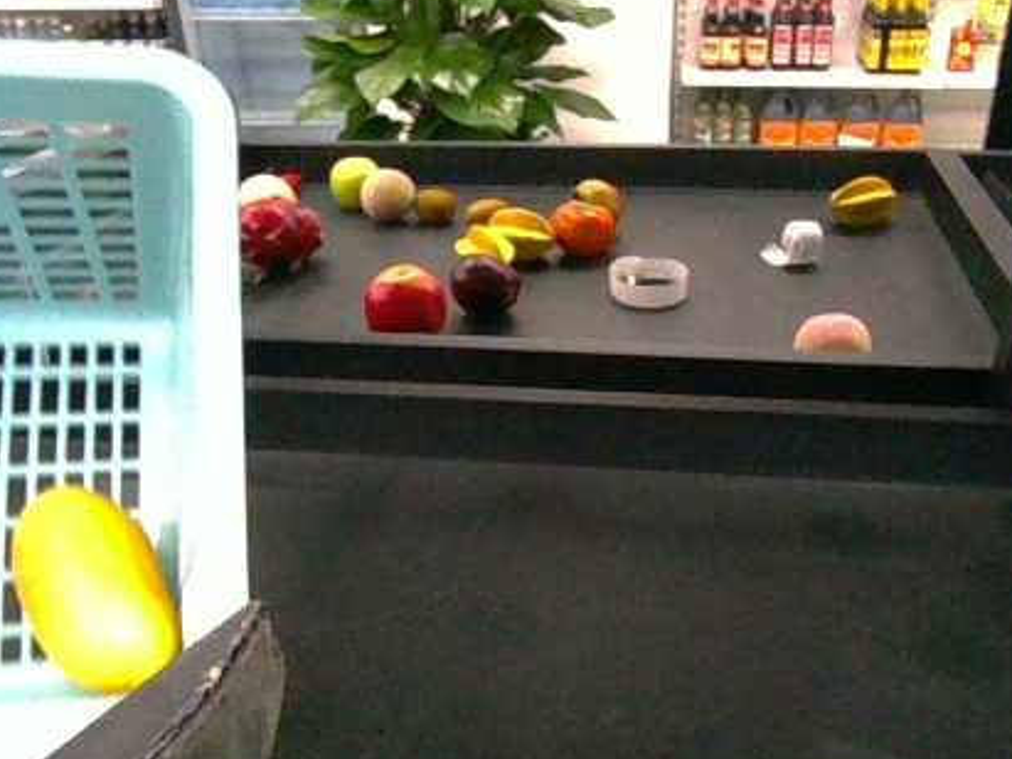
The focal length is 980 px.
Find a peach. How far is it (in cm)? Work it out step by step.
Pixel: (831, 336)
Edge pixels: (796, 333), (870, 333)
Size in the image = 870 - 796 = 74 px
Physical size: about 7.6 cm
Depth = focal length * physical size / size in the image = 980 * 7.6 / 74 = 100.6 cm
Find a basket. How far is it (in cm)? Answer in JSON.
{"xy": [38, 422], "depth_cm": 48.9}
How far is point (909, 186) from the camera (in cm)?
153.2
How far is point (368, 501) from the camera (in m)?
0.86
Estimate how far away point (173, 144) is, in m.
0.40
